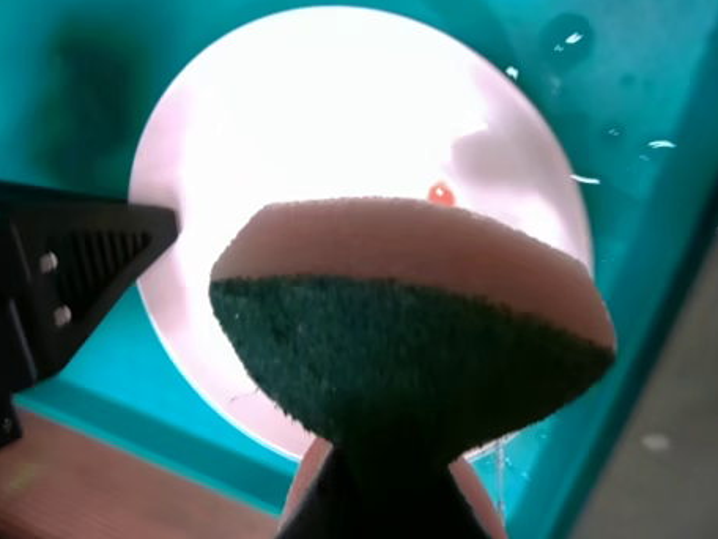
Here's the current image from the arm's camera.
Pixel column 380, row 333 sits 2.6in from the camera.
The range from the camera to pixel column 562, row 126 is 6.8in.
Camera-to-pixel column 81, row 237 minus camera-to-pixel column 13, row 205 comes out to 1.2in.
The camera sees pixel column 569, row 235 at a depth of 6.5in.
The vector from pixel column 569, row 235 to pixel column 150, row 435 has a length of 9.6in.
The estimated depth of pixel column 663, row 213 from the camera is 6.5in.
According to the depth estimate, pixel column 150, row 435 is 11.3in from the camera.
